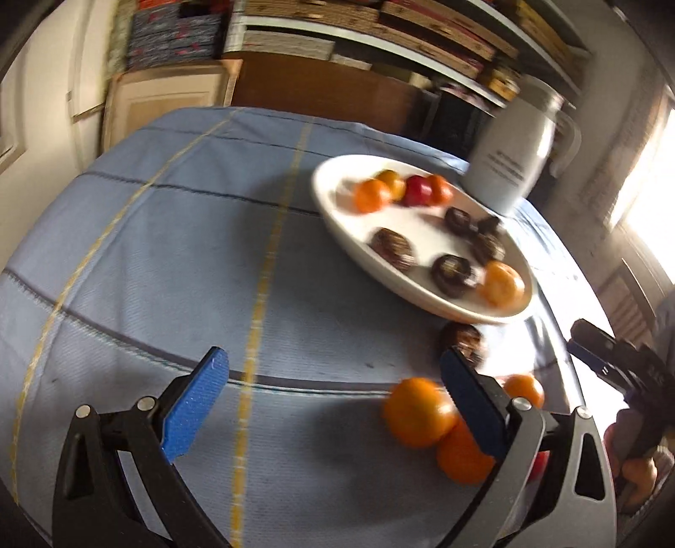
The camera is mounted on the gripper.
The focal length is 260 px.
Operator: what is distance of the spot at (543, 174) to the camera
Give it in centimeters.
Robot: 102.6 centimeters.
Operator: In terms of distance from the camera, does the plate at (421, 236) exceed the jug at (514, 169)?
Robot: No.
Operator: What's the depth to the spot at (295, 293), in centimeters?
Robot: 17.7 centimeters.
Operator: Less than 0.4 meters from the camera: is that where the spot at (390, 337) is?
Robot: Yes.
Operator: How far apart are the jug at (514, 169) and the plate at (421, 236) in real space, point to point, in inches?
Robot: 12.0 inches.
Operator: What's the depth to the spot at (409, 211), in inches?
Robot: 11.2 inches.
